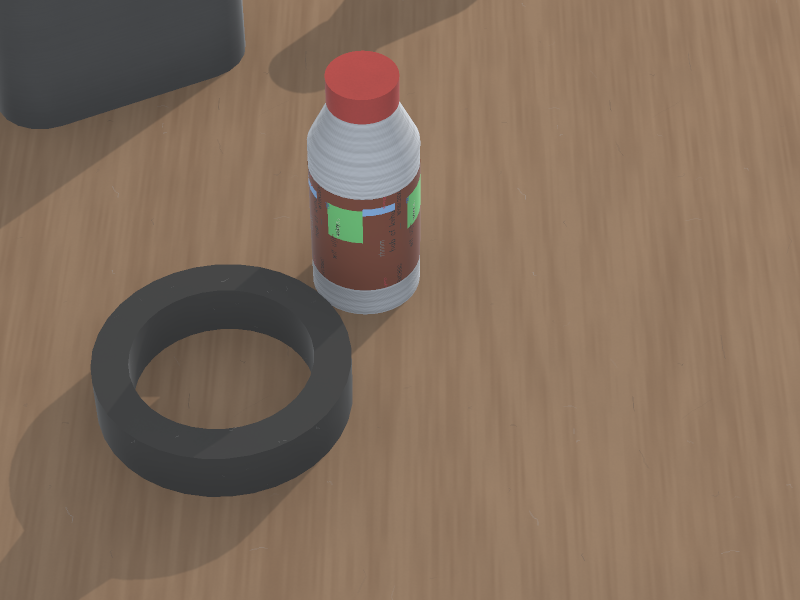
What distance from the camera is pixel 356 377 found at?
37.01 inches

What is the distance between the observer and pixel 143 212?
39.70 inches

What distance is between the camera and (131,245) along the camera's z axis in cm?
99.4

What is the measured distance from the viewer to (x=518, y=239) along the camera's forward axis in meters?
0.996

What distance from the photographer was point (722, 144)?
1037 millimetres

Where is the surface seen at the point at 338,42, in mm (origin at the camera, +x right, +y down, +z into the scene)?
(-30, -125, 1088)

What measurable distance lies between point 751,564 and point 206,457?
0.712 ft

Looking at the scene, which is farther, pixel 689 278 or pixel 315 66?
pixel 315 66

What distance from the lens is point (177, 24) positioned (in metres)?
1.038

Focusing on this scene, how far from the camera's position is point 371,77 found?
0.896m

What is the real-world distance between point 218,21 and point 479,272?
18.1 centimetres

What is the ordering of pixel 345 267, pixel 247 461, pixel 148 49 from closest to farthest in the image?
pixel 247 461, pixel 345 267, pixel 148 49

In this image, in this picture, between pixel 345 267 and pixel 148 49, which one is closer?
pixel 345 267

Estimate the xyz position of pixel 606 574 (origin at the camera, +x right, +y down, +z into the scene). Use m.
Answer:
(0.080, 0.107, 0.870)

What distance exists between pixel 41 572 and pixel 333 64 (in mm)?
232

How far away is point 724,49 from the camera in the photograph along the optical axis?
1.083m

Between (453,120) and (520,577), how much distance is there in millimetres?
264
